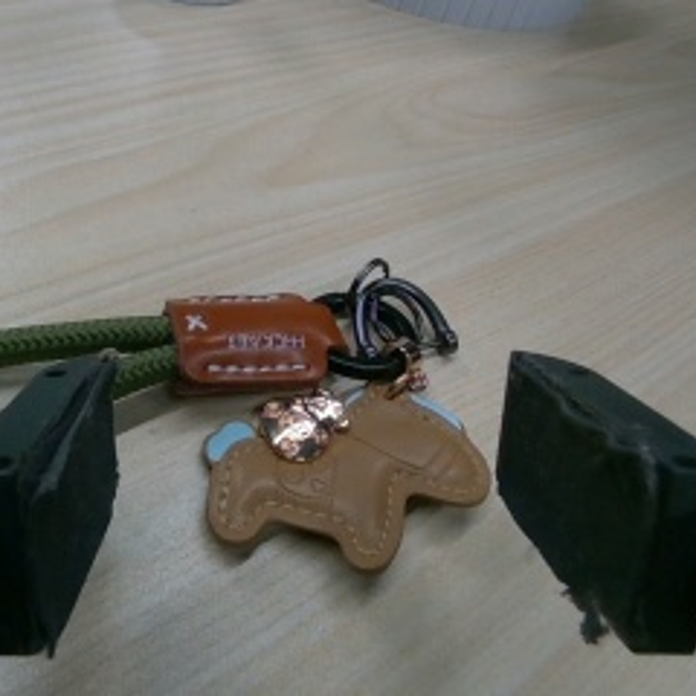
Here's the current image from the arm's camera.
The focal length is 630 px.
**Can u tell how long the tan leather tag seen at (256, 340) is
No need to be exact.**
0.04 m

